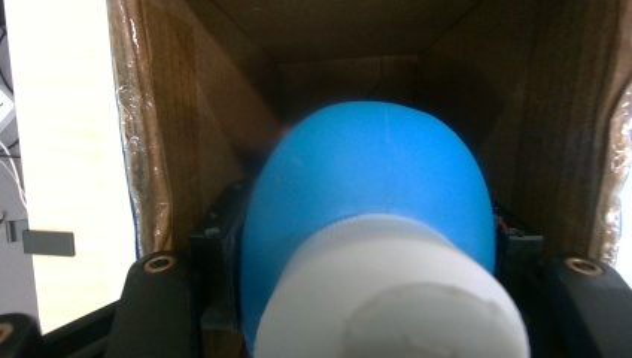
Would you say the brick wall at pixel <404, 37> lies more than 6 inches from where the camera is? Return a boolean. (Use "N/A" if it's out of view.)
N/A
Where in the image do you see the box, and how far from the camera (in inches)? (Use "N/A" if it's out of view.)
<194, 127>, 3 inches
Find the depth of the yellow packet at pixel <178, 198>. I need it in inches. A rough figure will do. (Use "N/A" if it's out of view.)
N/A
